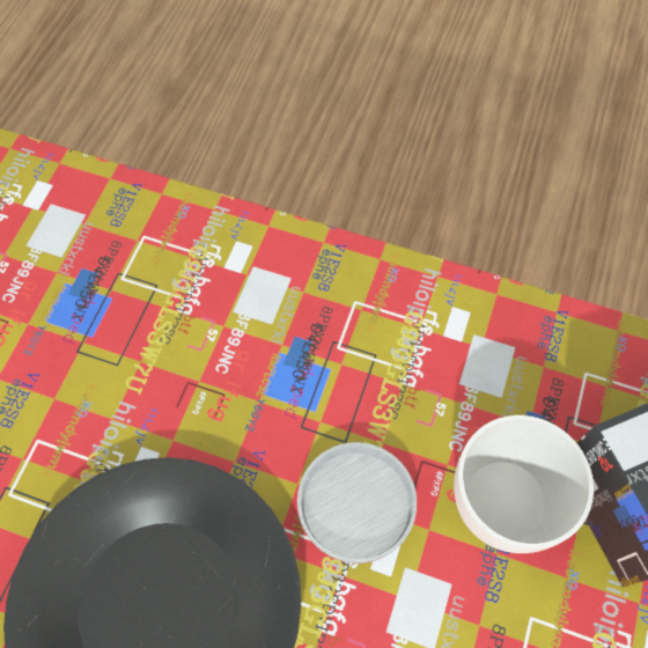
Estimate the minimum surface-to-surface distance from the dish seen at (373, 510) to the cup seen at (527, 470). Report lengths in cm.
2.3
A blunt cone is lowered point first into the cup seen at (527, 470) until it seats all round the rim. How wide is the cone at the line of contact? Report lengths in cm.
6.7
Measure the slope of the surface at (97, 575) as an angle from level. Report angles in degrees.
0
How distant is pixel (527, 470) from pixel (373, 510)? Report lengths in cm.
9.7
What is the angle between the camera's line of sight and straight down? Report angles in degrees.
25
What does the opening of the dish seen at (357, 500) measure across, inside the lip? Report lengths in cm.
6.6
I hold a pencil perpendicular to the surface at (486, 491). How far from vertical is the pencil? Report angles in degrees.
0
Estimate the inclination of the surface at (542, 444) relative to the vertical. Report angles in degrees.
8
